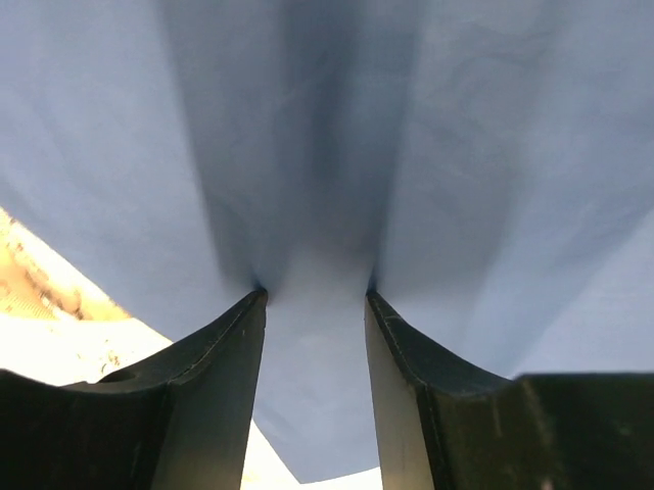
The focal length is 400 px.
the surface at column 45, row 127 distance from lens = 10.2 centimeters
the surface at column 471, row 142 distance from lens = 10.3 centimeters
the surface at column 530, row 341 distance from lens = 16.7 centimeters
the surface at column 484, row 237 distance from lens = 12.6 centimeters
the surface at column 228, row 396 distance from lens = 9.0 centimeters
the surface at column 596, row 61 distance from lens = 8.9 centimeters
